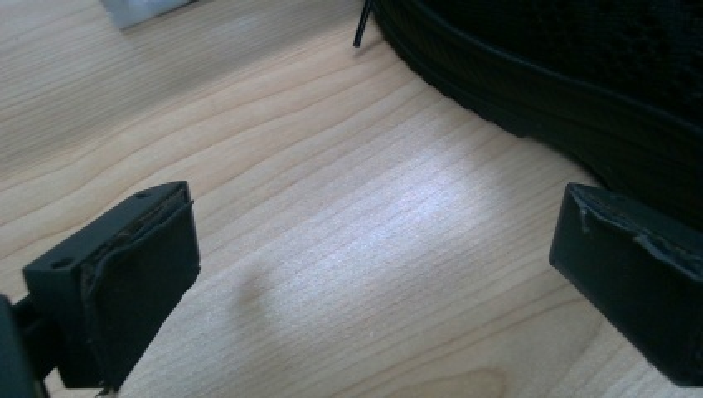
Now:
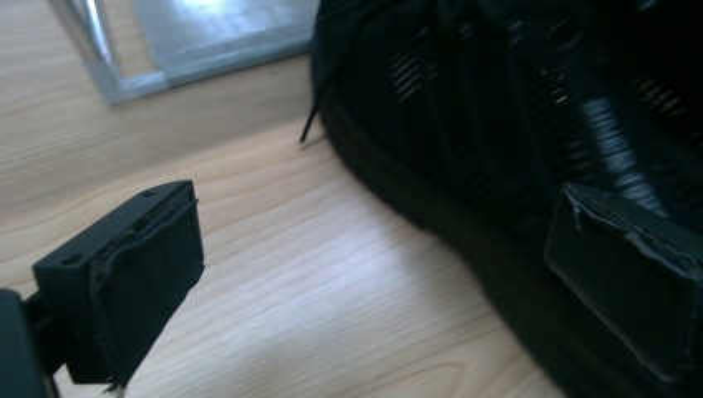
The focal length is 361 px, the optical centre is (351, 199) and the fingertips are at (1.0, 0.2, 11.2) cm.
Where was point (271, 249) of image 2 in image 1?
[338, 174]
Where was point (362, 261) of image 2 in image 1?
[453, 180]
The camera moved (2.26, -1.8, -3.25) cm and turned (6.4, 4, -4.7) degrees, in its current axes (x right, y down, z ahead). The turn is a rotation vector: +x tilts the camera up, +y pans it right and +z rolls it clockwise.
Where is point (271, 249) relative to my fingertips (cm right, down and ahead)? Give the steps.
In image 1: (338, 174)
Lens distortion: small
Corrected for the turn = (338, 174) rotated by (-6.4, -4, 4.7) degrees = (313, 212)
Parallax in x = 313 - 271 = 42 px
Pixels from centre = 313 - 351 = -38 px
Depth = (focal length * move right - pixels from centre * move ahead) / parallax = (361 * 2.26 - (-38) * (-3.25)) / 42 = (815.86 - 123.5) / 42 = 692.36 / 42 = 16.5 cm
Right of the camera = (x - centre x) * depth / focal length = (271 - 351) * 16.5 / 361 = -3.7 cm
Down from the camera = (y - centre y) * depth / focal length = (249 - 199) * 16.5 / 361 = 2.3 cm
Offset = (right, down, depth) - fingertips = (-3.7, 2.3, 16.5) - (1.0, 0.2, 11.2) = (-4.7, 2.1, 5.3) cm
Between the fingers? no
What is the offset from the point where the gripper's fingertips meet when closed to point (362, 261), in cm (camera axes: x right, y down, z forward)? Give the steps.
In image 1: (453, 180)
Lens distortion: small
Corrected for the turn = (453, 180) rotated by (-6.4, -4, 4.7) degrees = (426, 228)
Parallax in x = 426 - 362 = 64 px
Pixels from centre = 426 - 351 = 75 px
Depth = (focal length * move right - pixels from centre * move ahead) / parallax = (361 * 2.26 - 75 * (-3.25)) / 64 = (815.86 - (-243.75)) / 64 = 1059.61 / 64 = 16.6 cm
Right of the camera = (x - centre x) * depth / focal length = (362 - 351) * 16.6 / 361 = 0.5 cm
Down from the camera = (y - centre y) * depth / focal length = (261 - 199) * 16.6 / 361 = 2.9 cm
Offset = (right, down, depth) - fingertips = (0.5, 2.9, 16.6) - (1.0, 0.2, 11.2) = (-0.5, 2.7, 5.4) cm
Between the fingers? no
